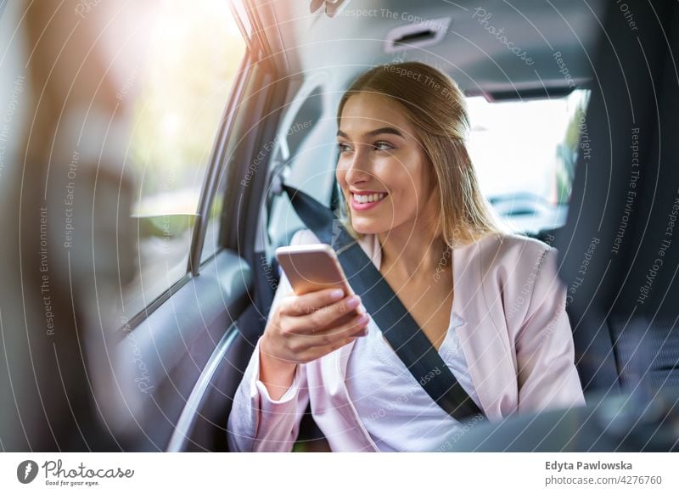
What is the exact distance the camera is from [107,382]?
67 centimetres

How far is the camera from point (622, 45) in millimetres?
665

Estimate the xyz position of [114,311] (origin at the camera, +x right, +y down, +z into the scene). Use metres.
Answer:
(-0.27, 0.08, 0.67)

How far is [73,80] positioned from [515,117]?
511 millimetres

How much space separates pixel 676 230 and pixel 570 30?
0.90ft

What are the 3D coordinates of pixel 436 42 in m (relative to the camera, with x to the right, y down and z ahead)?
(0.11, -0.23, 0.64)

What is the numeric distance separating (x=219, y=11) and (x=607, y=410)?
0.66 metres

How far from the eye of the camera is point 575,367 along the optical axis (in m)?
0.67

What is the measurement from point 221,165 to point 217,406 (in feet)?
0.93

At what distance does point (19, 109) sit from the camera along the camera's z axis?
650mm

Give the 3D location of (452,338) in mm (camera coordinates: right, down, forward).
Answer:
(132, 106, 658)

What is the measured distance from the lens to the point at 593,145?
2.20 feet

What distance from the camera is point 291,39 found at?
64 cm

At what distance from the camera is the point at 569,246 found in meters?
0.68

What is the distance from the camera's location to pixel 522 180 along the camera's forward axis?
649 mm

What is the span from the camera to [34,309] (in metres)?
0.67

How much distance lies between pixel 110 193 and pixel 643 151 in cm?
64

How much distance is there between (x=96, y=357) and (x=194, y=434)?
15cm
